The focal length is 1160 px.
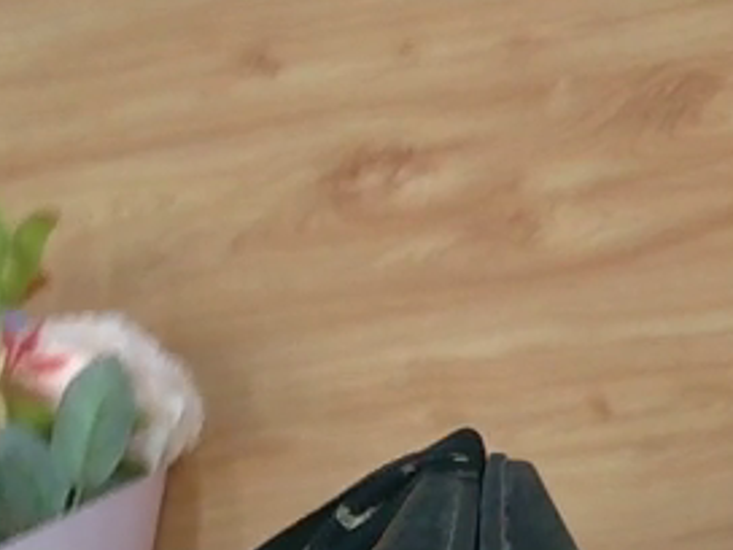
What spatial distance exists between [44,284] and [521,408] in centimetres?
17.7

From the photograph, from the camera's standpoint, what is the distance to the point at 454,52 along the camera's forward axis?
1.504 feet

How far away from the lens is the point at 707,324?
387 millimetres

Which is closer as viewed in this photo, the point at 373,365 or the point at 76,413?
the point at 76,413

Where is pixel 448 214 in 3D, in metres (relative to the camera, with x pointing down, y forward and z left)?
(-0.022, 0.421, -0.031)

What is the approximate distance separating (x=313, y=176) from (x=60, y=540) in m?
0.17

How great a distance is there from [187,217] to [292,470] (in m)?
0.11

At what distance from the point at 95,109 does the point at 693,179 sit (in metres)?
0.23

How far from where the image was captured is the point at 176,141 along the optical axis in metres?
0.45

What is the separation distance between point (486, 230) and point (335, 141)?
7.0 cm

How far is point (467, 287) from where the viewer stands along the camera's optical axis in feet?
1.33

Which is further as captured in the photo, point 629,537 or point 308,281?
point 308,281

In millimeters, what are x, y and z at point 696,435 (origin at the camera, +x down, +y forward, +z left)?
(52, 367, -108)

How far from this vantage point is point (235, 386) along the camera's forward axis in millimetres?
398

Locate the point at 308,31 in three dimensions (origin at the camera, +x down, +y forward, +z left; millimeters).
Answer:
(-97, 473, 22)

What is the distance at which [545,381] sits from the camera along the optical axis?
0.38 meters

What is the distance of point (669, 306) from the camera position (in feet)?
1.28

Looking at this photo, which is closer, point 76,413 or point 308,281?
point 76,413

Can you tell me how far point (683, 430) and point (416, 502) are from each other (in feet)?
0.87

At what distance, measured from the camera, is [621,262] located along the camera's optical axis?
1.322 ft

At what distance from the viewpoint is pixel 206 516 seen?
14.79 inches
